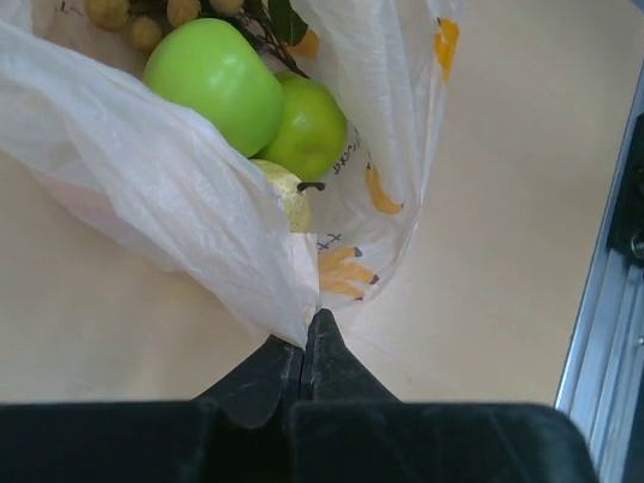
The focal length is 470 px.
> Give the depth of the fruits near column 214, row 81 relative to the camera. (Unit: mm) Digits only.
238
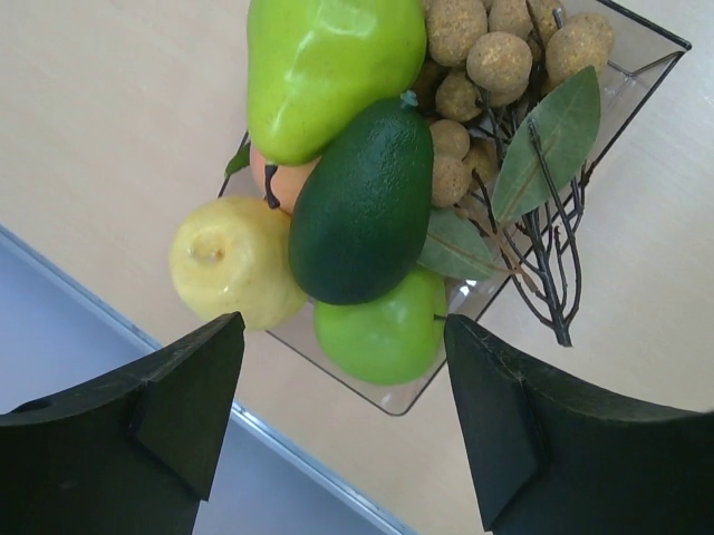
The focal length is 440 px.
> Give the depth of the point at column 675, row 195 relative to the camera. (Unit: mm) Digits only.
239
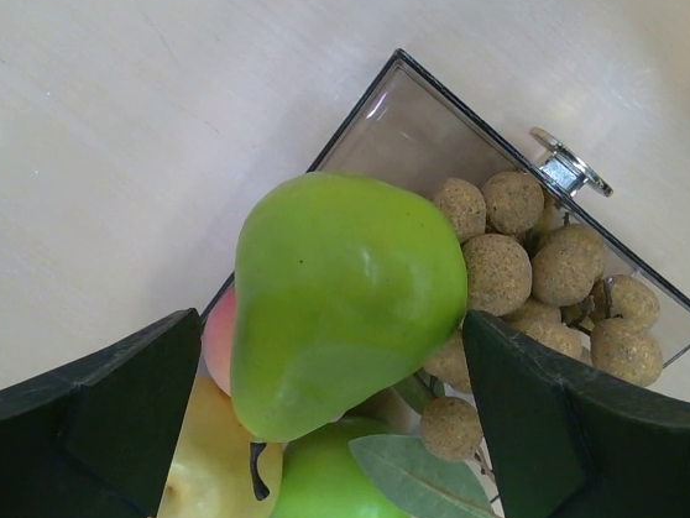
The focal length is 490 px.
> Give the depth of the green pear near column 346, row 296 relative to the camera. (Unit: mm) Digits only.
131
